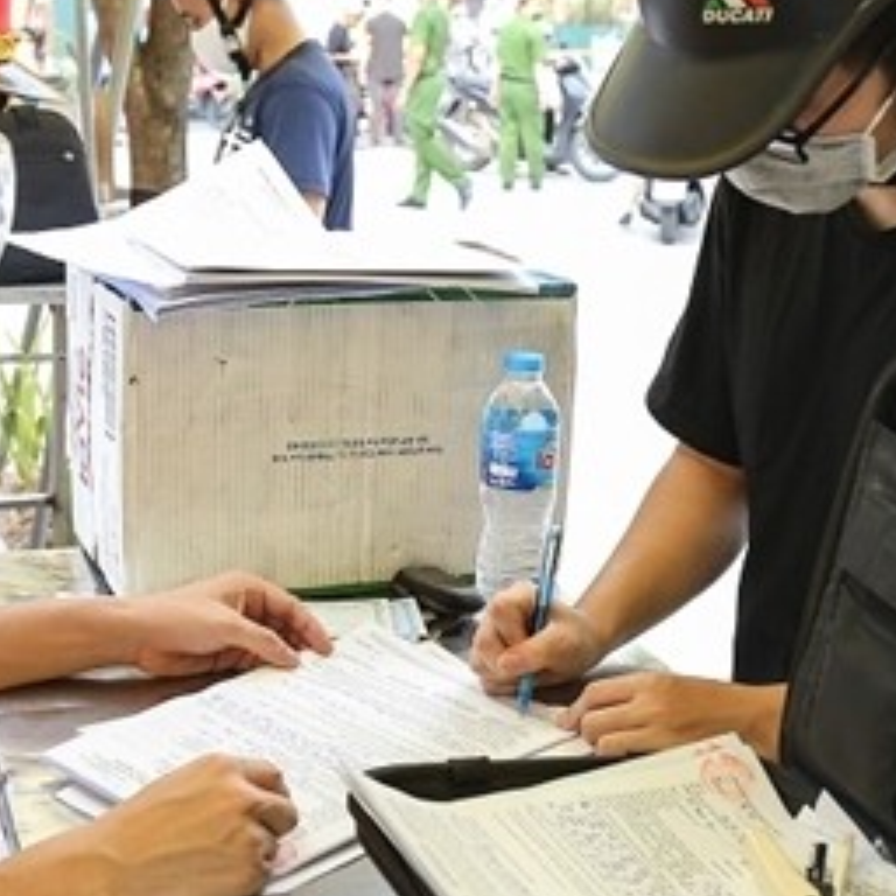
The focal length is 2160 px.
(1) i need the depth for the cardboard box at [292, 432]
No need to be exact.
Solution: 167 centimetres
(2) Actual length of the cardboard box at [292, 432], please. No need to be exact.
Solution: 40 centimetres
